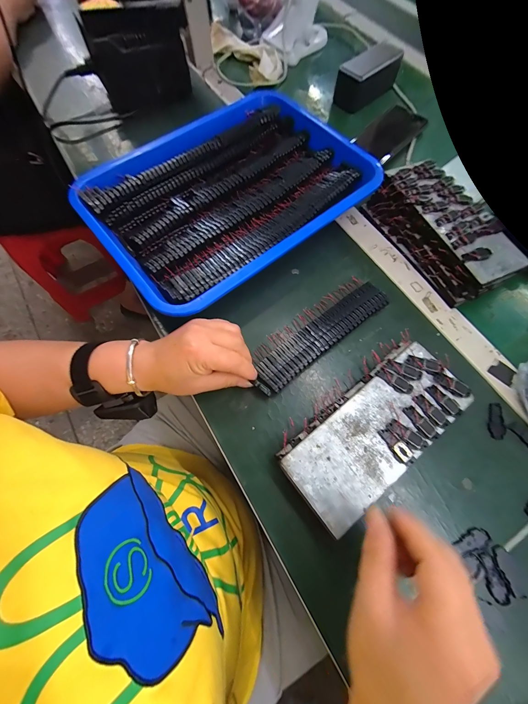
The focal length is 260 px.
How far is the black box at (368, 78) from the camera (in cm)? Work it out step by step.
Edge pixels: (333, 99), (403, 52)
Physical size ≈ 15.0 cm
Size in pixels = √((403 - 333)² + (99 - 52)²) = 84 px
Distance from the camera = focal length × physical size / size in pixels = 260 × 15.0 / 84 = 46.4 cm
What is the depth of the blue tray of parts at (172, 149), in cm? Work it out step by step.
Edge pixels: (132, 284), (344, 137)
Physical size ≈ 35.9 cm
Size in pixels = √((344 - 132)² + (284 - 137)²) = 258 px
Distance from the camera = focal length × physical size / size in pixels = 260 × 35.9 / 258 = 36.2 cm
